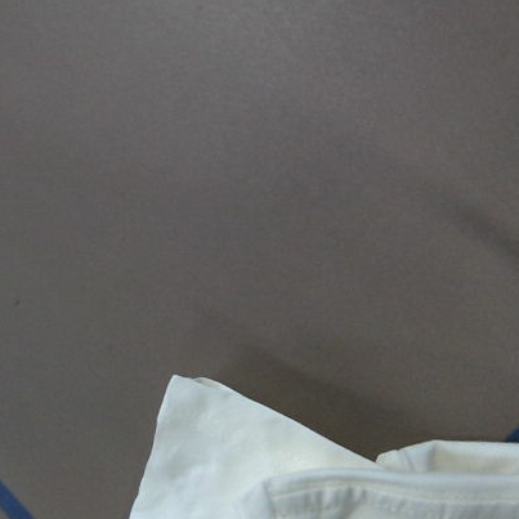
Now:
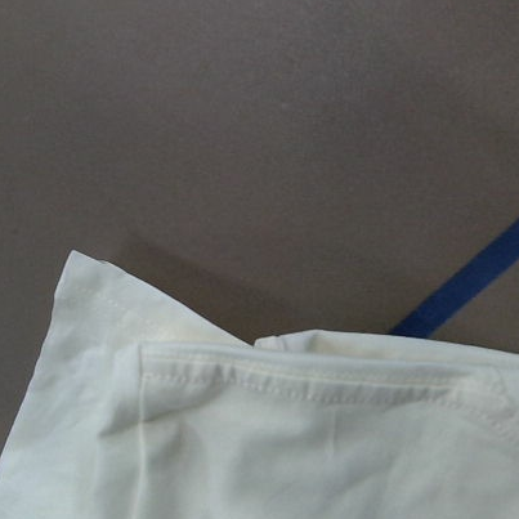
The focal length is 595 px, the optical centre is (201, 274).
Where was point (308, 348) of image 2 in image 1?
[431, 460]
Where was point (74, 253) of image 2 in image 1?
[176, 377]
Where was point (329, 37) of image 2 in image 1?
[421, 155]
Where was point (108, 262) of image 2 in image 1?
[211, 377]
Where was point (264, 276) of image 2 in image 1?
[374, 386]
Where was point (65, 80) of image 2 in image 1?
[155, 201]
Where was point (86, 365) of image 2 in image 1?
[194, 481]
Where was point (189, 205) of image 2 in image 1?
[291, 318]
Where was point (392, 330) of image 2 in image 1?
[509, 436]
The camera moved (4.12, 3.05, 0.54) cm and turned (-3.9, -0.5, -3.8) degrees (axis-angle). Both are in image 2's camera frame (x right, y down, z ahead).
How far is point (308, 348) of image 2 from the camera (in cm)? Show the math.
Match in image 1: (431, 460)
Lens distortion: small
Corrected for the turn = (431, 460) rotated by (3.9, 0.5, 3.8) degrees = (421, 432)
Parallax in x = 421 − 308 = 113 px
Pixels from centre = 421 − 201 = 220 px
Depth = (focal length × move right − pixels from centre × move ahead) ÷ parallax = (595 × 4.12 − 220 × 0.54) ÷ 113 = (2451.4 − 118.8) ÷ 113 = 2332.6 ÷ 113 = 20.6 cm
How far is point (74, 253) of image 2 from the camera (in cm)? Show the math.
Match in image 1: (176, 377)
Lens distortion: small
Corrected for the turn = (176, 377) rotated by (3.9, 0.5, 3.8) degrees = (176, 334)
Parallax in x = 176 − 74 = 102 px
Pixels from centre = 176 − 201 = -25 px
Depth = (focal length × move right − pixels from centre × move ahead) ÷ parallax = (595 × 4.12 − (-25) × 0.54) ÷ 102 = (2451.4 − (-13.5)) ÷ 102 = 2464.9 ÷ 102 = 24.2 cm
